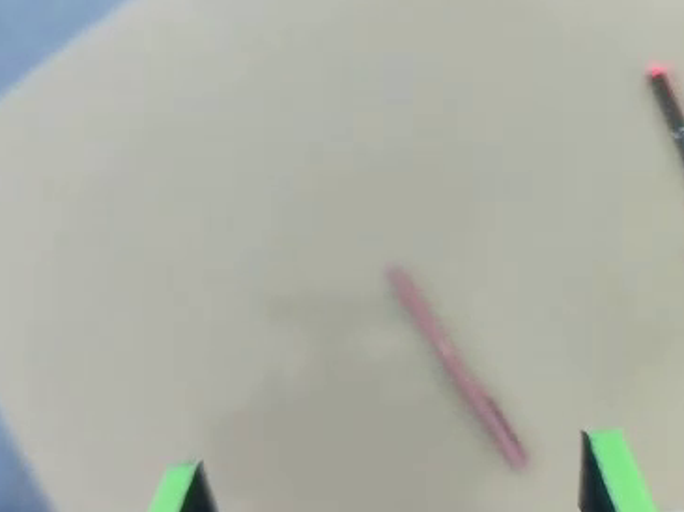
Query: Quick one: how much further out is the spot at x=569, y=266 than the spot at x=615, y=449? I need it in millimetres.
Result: ~268 mm
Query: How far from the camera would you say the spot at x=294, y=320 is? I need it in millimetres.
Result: ~404 mm
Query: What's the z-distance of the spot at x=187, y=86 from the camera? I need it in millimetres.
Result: ~433 mm
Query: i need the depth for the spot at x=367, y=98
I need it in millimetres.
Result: ~420 mm
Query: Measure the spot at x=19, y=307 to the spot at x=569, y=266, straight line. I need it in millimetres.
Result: ~357 mm
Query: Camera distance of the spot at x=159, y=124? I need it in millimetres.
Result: ~431 mm
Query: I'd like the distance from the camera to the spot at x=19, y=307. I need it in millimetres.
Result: ~423 mm
